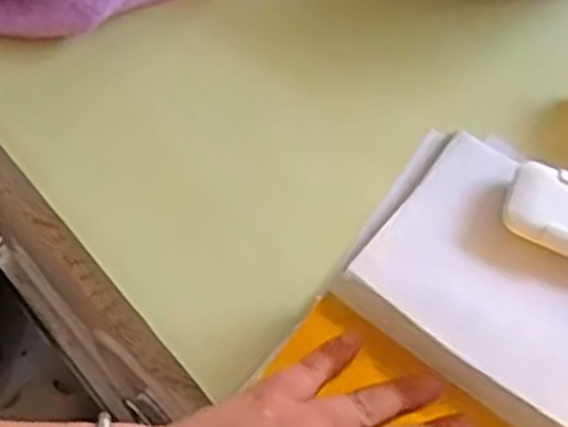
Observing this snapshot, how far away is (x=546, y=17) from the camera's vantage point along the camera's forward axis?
57.6 centimetres

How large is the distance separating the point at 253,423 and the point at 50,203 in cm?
17.1

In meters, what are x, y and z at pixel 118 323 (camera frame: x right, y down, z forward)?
(-0.096, 0.064, 0.471)

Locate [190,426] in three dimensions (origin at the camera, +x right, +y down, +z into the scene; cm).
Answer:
(-4.1, 9.4, 35.8)

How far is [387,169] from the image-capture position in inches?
19.30

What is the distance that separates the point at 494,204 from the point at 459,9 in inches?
6.55

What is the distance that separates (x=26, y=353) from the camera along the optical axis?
0.895 metres

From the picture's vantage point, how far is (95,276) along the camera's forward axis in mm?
473

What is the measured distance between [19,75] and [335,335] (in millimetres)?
237

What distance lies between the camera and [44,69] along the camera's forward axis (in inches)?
18.87

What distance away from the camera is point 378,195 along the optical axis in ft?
1.576

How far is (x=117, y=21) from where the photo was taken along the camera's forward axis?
0.500 meters

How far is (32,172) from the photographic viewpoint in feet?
1.461

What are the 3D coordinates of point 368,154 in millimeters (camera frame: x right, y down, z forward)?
(48, -34, 497)

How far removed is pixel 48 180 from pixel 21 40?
9.9 cm

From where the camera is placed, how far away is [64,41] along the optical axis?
1.606 ft
